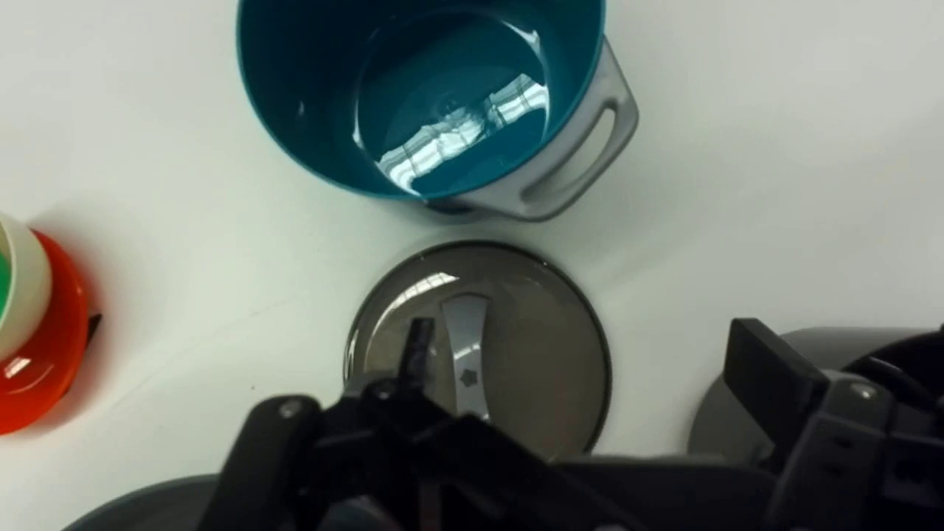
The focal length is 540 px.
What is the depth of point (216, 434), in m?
0.238
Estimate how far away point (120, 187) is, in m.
0.256
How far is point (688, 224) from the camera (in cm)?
22.6
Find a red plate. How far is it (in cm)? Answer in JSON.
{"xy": [55, 377], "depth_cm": 23.7}
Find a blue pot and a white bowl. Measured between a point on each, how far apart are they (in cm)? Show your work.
Blue pot: pixel (442, 96), depth ≈ 24.1 cm
White bowl: pixel (29, 279), depth ≈ 22.0 cm
Difference in the image plane ≈ 18.5 cm
Depth difference = 24.1 - 22.0 = 2.1 cm
Total distance = √(difference in the image plane² + depth difference²) = √(18.5² + 2.1²) = 18.6 cm
